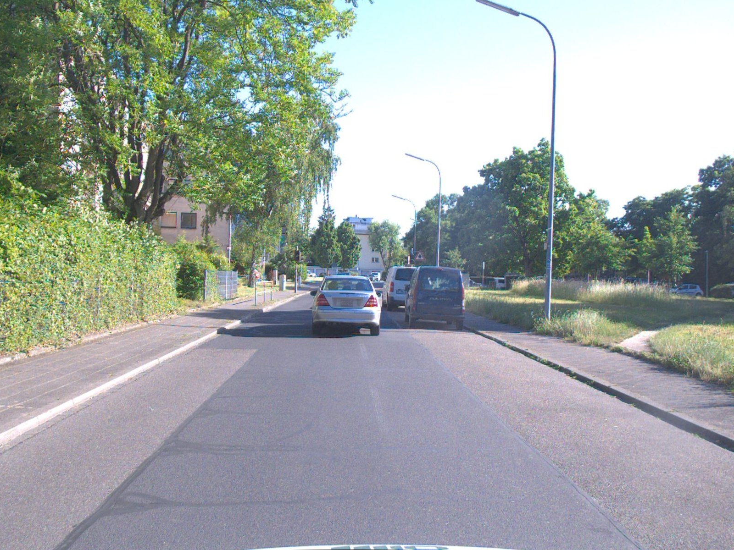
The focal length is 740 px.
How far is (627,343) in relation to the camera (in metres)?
16.8

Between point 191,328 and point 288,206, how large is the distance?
98.2ft

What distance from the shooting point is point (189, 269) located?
28.0 metres

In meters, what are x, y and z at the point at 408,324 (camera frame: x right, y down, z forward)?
(1.28, 1.45, 22.83)

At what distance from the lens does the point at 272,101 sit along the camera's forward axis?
72.0 ft

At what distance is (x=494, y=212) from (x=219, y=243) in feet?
80.1

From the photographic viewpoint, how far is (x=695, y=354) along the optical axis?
1262 cm

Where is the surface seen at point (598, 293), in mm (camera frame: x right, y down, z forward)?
(12684, 978, 40883)

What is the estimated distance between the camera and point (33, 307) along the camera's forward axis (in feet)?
40.1

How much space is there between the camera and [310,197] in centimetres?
5177

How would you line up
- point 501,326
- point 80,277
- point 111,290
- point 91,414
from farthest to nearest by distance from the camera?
point 501,326
point 111,290
point 80,277
point 91,414

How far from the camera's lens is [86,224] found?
1524 centimetres

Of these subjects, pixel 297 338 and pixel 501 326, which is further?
pixel 501 326

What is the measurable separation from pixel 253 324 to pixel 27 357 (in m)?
9.96

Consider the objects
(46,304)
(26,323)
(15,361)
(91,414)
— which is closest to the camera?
(91,414)

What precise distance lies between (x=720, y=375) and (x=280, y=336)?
31.6ft

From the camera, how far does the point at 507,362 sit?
13384 mm

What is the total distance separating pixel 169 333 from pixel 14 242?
19.4ft

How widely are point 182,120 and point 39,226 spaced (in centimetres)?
899

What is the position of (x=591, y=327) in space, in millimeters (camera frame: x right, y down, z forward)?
(5625, 1251, 18724)

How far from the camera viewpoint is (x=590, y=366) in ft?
42.9

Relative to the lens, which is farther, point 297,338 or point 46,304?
point 297,338

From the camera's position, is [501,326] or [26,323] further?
[501,326]
